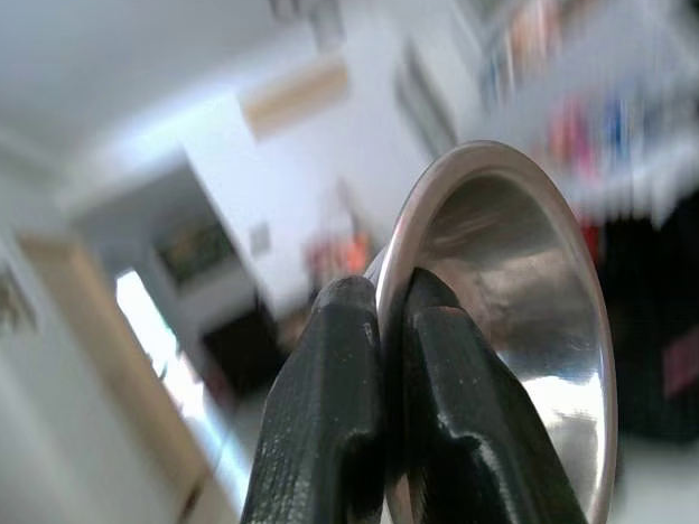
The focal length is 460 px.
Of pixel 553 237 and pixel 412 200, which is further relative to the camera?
pixel 553 237

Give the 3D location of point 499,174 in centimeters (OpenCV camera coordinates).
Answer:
(4.0, -2.4, 12.2)

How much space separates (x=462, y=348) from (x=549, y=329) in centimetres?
11.8

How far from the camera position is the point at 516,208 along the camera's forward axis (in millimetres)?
145

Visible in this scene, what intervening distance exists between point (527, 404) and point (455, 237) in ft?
0.287

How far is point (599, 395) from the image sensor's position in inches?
6.39

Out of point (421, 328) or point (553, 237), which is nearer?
point (421, 328)

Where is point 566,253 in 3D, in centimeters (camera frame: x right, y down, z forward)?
(7.5, -0.3, 15.8)

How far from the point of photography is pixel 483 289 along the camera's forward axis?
0.163m

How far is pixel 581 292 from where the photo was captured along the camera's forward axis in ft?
0.531

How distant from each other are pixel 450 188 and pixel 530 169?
4.8 centimetres

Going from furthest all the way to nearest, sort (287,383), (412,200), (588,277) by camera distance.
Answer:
1. (588,277)
2. (412,200)
3. (287,383)

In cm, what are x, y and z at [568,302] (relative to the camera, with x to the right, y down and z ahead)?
(7.9, 1.5, 16.4)

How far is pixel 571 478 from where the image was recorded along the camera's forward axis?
0.158m

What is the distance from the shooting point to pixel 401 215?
89mm

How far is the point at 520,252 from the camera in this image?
159 mm

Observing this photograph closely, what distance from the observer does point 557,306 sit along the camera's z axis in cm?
16.5

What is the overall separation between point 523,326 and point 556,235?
0.037m

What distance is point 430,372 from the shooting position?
0.209 feet

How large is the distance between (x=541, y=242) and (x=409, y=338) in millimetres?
103

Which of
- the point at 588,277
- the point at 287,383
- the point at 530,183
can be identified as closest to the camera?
the point at 287,383

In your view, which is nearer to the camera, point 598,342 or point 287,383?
point 287,383
